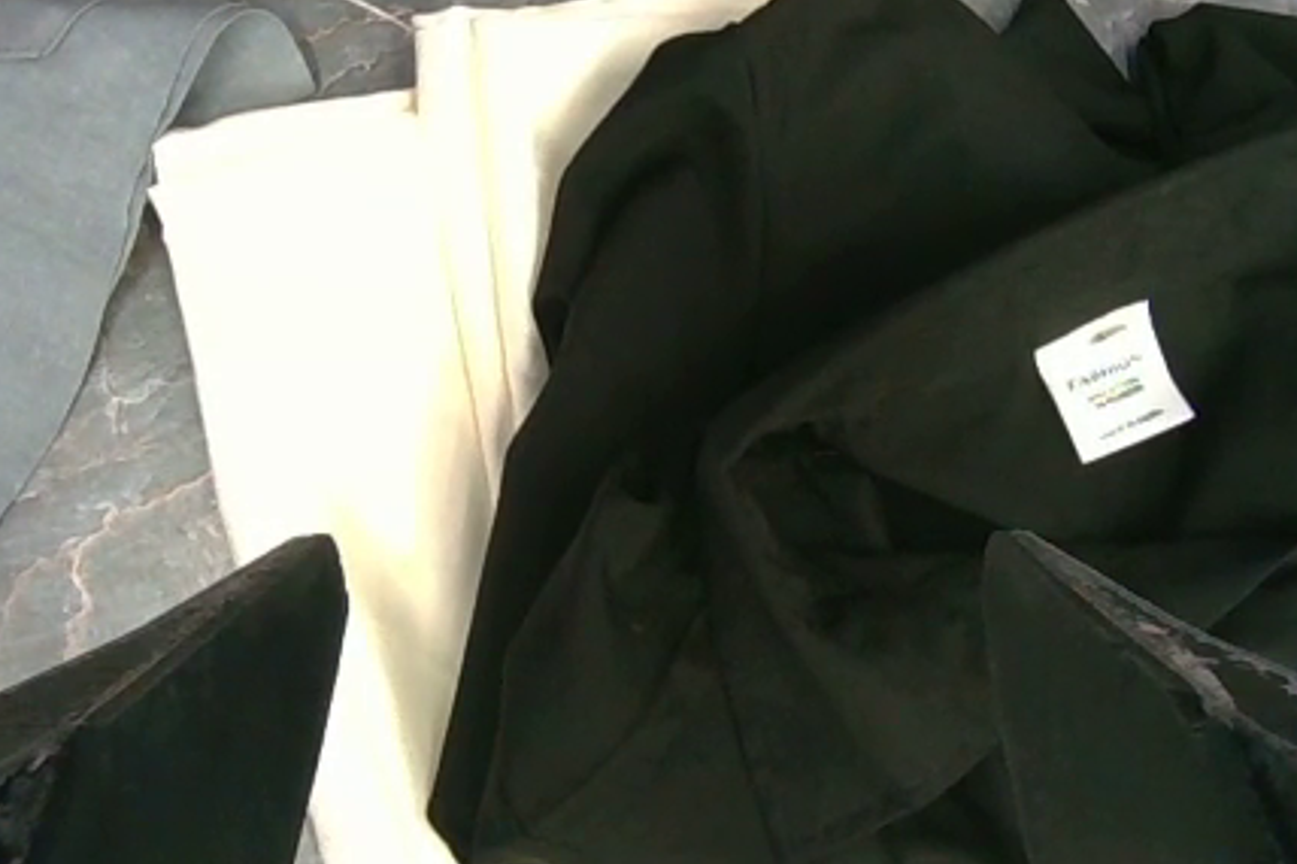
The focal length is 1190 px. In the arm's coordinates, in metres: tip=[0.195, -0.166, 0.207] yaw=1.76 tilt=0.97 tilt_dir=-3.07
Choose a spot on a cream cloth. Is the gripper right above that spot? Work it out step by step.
Cream cloth: at (340, 413)
Where the gripper would land: (570, 537)
Gap right in the image ≈ -0.057 m
Gap up in the image ≈ 0.032 m
Image right, in the arm's axes = (cos(yaw), sin(yaw)) = (cos(1.76), sin(1.76)) = (-0.188, 0.982)
Image up, in the arm's axes = (-sin(yaw), cos(yaw)) = (-0.982, -0.188)
Move = gap right · image right + gap up · image up = -0.057 · (-0.188, 0.982) + 0.032 · (-0.982, -0.188) = (-0.021, -0.062) m
Target = tip + move = (0.195, -0.166) + (-0.021, -0.062) = (0.174, -0.228) m
Length of the move = √((-0.021)² + (-0.062)²) = 0.065 m
Lined up (within 0.02 m)? 0.065 ≥ 0.02, so no
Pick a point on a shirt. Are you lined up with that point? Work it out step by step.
Shirt: at (962, 471)
Where the gripper would land: (570, 537)
Gap right in the image ≈ 0.095 m
Gap up in the image ≈ 0.015 m
Image right, in the arm's axes = (cos(yaw), sin(yaw)) = (cos(1.76), sin(1.76)) = (-0.188, 0.982)
Image up, in the arm's axes = (-sin(yaw), cos(yaw)) = (-0.982, -0.188)
Move = gap right · image right + gap up · image up = 0.095 · (-0.188, 0.982) + 0.015 · (-0.982, -0.188) = (-0.033, 0.090) m
Target = tip + move = (0.195, -0.166) + (-0.033, 0.090) = (0.162, -0.076) m
Length of the move = √((-0.033)² + 0.090²) = 0.096 m
Lined up (within 0.02 m)? 0.096 ≥ 0.02, so no
